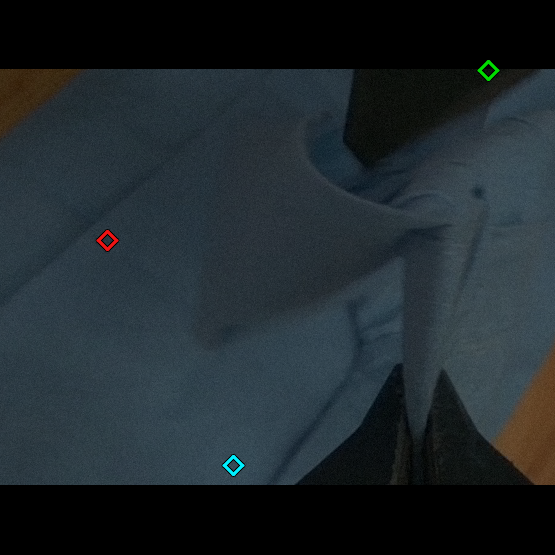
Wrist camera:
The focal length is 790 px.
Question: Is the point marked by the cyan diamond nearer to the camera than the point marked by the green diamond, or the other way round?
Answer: point marked by the green diamond

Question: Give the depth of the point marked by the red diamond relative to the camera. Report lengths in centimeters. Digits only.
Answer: 37.3

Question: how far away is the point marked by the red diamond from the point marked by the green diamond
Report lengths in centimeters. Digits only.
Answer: 20.3

